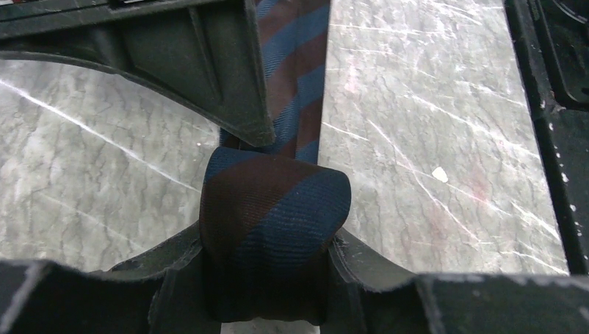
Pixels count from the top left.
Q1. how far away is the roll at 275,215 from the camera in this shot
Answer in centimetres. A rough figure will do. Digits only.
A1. 10

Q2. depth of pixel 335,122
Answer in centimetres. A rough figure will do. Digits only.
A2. 20

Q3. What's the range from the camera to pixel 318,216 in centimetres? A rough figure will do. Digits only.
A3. 11

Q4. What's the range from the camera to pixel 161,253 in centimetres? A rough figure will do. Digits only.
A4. 8

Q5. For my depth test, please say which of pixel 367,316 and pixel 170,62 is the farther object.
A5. pixel 170,62

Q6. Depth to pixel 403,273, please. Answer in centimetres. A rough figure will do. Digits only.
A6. 8

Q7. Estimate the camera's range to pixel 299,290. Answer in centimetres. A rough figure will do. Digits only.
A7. 11

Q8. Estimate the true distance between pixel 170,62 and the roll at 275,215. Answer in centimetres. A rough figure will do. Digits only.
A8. 9

